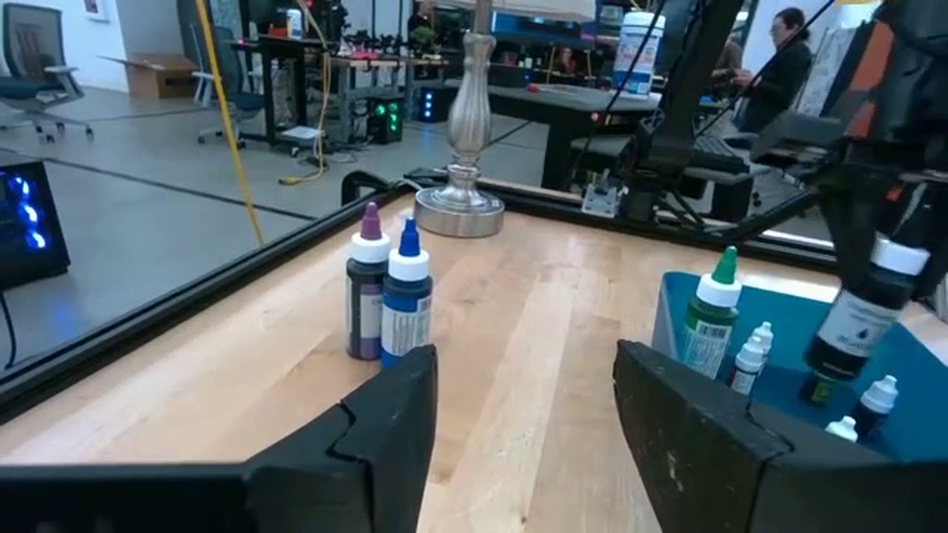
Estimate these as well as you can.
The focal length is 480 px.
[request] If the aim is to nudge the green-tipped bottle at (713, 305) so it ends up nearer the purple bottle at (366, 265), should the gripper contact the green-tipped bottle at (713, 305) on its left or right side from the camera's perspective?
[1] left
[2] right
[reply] 2
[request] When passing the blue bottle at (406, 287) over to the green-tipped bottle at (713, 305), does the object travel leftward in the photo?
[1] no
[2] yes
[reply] 1
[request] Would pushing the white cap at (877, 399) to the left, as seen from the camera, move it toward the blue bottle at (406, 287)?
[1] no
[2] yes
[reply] 2
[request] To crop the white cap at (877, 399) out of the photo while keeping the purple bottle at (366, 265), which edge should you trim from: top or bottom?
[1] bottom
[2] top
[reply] 1
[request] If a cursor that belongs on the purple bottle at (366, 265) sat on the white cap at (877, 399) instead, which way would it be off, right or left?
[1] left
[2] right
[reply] 2
